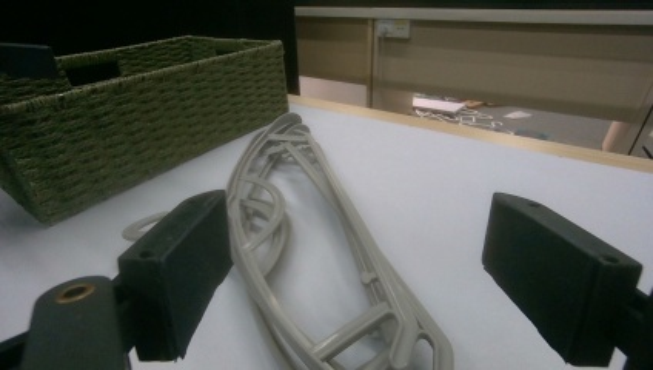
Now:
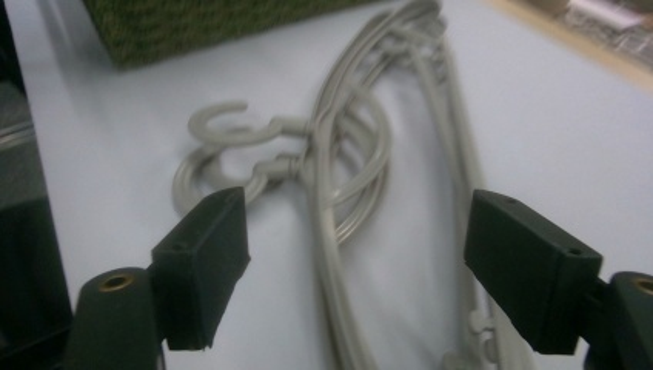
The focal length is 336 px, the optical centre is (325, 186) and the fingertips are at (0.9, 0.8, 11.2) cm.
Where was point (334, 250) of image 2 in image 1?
[262, 279]
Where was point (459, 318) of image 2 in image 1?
[368, 298]
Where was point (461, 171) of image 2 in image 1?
[342, 213]
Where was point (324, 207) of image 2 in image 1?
[245, 255]
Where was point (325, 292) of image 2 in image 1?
[261, 309]
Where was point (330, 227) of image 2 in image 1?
[254, 266]
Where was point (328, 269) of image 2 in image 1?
[260, 292]
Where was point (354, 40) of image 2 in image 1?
[244, 153]
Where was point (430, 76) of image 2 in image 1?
[305, 160]
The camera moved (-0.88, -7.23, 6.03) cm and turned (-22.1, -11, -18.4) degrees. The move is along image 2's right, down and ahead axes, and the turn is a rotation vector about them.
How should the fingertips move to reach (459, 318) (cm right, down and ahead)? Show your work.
Same point in image 1: (368, 298)
Lens distortion: small
Corrected for the turn = (368, 298) rotated by (22.1, 11, 18.4) degrees = (414, 186)
Shift in y = 186 - 318 = -132 px
Pixels from centre = 186 - 186 = 0 px
Depth = (focal length * move down - pixels from centre * move ahead) / shift = (336 * (-7.23) - 0 * 6.03) / (-132) = (-2429.28 - 0) / (-132) = -2429.28 / (-132) = 18.4 cm
Right of the camera = (x - centre x) * depth / focal length = (459 - 325) * 18.4 / 336 = 7.3 cm
Down from the camera = (y - centre y) * depth / focal length = (318 - 186) * 18.4 / 336 = 7.2 cm
From the fingertips = (right, down, depth) - fingertips = (7.3, 7.2, 18.4) - (0.9, 0.8, 11.2) = (6.4, 6.4, 7.2) cm
Between the fingers? no
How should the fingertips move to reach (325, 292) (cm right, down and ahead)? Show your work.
Same point in image 1: (261, 309)
Lens distortion: small
Corrected for the turn = (261, 309) rotated by (22.1, 11, 18.4) degrees = (315, 161)
Shift in y = 161 - 292 = -131 px
Pixels from centre = 161 - 186 = -25 px
Depth = (focal length * move down - pixels from centre * move ahead) / shift = (336 * (-7.23) - (-25) * 6.03) / (-131) = (-2429.28 - (-150.75)) / (-131) = -2278.53 / (-131) = 17.4 cm
Right of the camera = (x - centre x) * depth / focal length = (325 - 325) * 17.4 / 336 = 0.0 cm
Down from the camera = (y - centre y) * depth / focal length = (292 - 186) * 17.4 / 336 = 5.5 cm
From the fingertips = (right, down, depth) - fingertips = (0.0, 5.5, 17.4) - (0.9, 0.8, 11.2) = (-0.9, 4.7, 6.2) cm
Between the fingers? no
